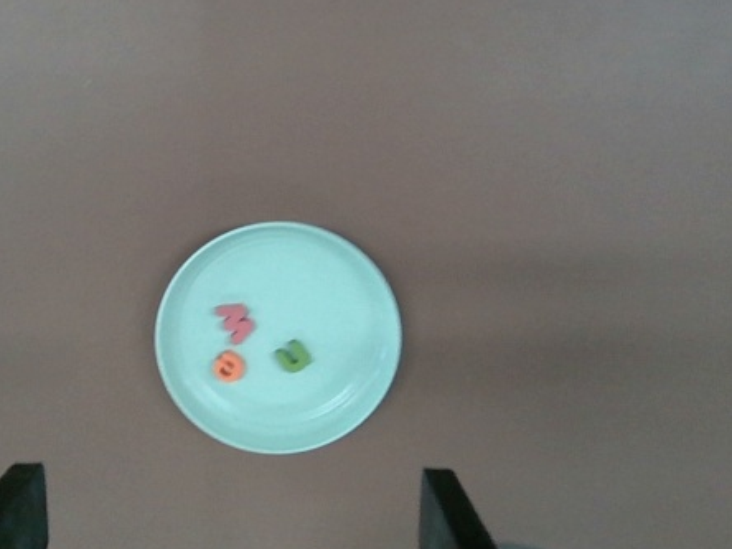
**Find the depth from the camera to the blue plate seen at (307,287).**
52.9 cm

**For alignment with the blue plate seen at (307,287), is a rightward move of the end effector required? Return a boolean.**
true

